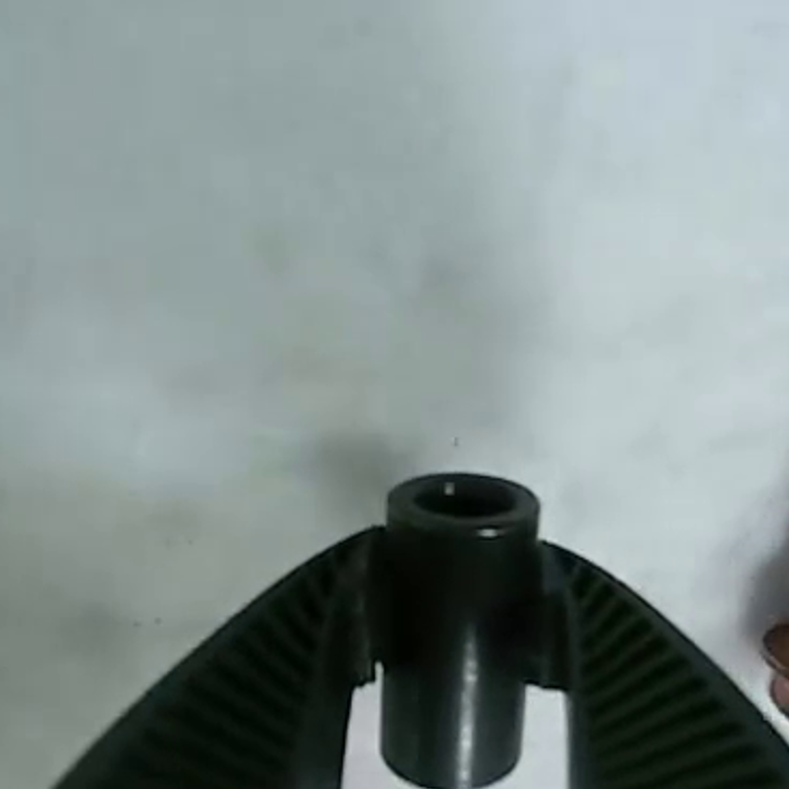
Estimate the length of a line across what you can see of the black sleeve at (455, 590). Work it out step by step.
True span ≈ 4.1 cm
Edges: (443, 475), (478, 788)
Span in pixels = √((478 − 443)² + (788 − 475)²) = 315 px
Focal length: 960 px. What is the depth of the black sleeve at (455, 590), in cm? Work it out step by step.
Depth = focal length × true span / span in pixels = 960 × 4.1 / 315 = 12.5 cm
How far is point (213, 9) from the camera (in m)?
0.12
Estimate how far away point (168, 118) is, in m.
0.13
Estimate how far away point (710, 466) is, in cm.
13.7
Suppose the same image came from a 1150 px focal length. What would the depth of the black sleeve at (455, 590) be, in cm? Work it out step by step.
Depth = focal length × true span / span in pixels = 1150 × 4.1 / 315 = 15.0 cm
